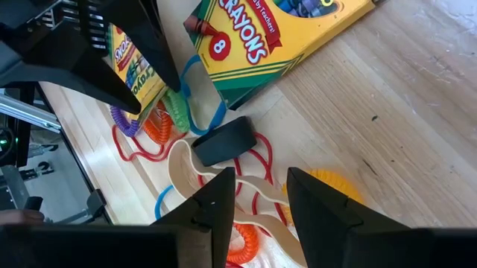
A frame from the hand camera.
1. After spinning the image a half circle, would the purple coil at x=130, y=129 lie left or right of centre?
right
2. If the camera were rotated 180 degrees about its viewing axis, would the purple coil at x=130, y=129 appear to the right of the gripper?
yes
